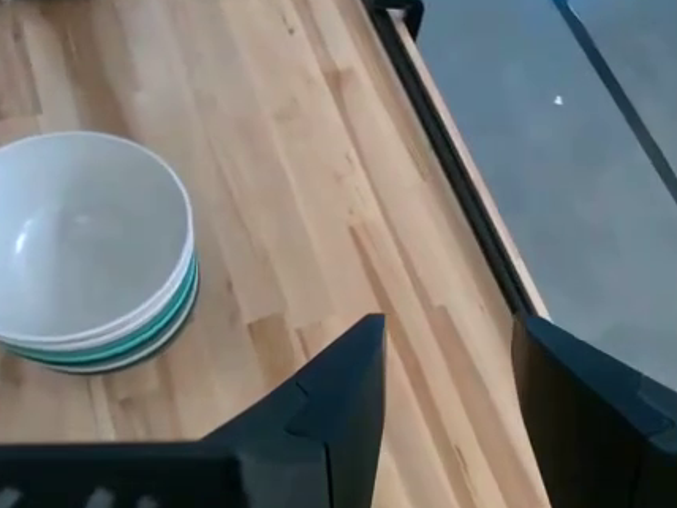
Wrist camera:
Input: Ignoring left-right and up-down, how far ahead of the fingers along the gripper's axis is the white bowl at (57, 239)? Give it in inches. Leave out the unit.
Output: 10.2
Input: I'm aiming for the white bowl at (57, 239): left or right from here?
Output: left
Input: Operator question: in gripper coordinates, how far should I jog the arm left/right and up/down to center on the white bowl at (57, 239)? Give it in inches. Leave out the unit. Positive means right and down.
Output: [-10.5, 2.8]
